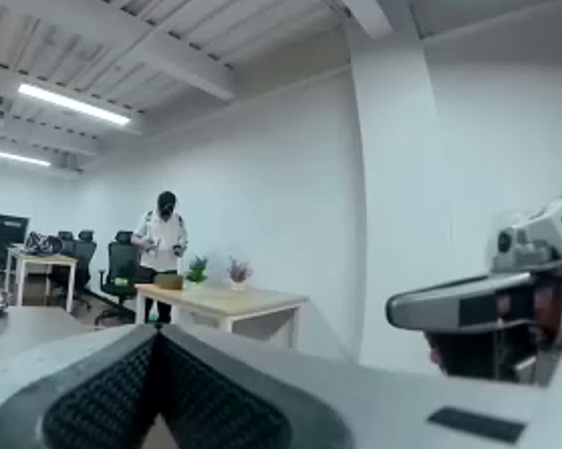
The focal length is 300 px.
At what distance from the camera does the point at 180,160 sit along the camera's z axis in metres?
3.53

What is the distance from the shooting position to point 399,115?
2109 millimetres

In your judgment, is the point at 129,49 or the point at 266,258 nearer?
the point at 129,49

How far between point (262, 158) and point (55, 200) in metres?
4.48

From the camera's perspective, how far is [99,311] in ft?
12.45

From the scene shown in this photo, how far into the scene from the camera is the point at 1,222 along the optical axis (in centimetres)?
407.0

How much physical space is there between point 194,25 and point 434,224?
2.40 metres

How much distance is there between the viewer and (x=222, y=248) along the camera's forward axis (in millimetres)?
3152

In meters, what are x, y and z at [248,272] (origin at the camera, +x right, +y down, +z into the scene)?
(-0.264, 0.418, 2.691)

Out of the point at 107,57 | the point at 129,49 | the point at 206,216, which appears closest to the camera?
the point at 129,49

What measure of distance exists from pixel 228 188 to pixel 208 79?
44.57 inches

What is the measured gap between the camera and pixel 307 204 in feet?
8.90

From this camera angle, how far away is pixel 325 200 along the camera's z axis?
103.71 inches

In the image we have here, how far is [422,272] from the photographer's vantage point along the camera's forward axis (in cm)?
203.7

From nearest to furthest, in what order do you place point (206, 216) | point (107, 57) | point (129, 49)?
1. point (129, 49)
2. point (107, 57)
3. point (206, 216)

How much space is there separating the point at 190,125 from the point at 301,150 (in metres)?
1.52

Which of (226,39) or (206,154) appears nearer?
(226,39)

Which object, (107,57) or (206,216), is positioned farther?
(206,216)

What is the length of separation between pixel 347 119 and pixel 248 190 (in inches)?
43.98

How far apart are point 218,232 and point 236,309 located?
1.35 m

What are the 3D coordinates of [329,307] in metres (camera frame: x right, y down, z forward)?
(0.396, 0.650, 2.572)

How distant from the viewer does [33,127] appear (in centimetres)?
371.8

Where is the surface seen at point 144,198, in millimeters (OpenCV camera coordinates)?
(-1837, -330, 3870)
